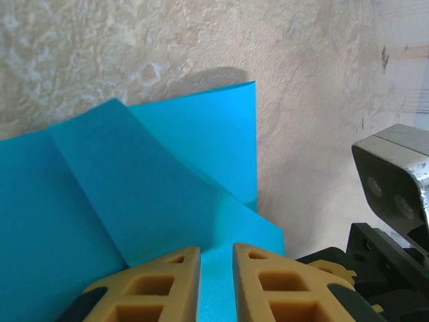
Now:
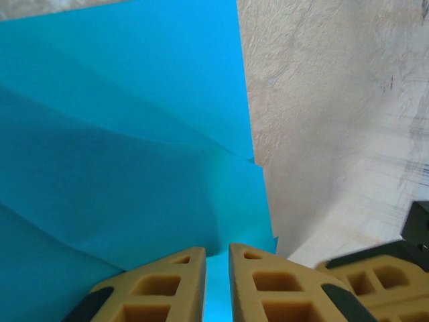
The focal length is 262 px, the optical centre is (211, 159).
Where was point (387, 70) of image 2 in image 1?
[357, 113]
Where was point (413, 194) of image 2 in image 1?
hidden
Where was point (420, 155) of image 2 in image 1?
hidden
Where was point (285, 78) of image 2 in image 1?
[274, 135]
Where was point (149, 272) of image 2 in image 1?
on the gripper
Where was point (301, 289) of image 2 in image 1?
on the gripper
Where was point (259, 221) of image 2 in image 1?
hidden
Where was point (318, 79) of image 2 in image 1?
[300, 131]
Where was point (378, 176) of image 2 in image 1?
[357, 203]
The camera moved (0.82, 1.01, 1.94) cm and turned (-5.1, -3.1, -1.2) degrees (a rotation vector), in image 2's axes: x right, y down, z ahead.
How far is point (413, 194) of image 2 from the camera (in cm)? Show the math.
Match in image 1: hidden, so can't triangulate
Depth ≈ 49.1 cm
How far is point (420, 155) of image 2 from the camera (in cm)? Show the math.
Match in image 1: hidden, so can't triangulate
Depth ≈ 42.2 cm
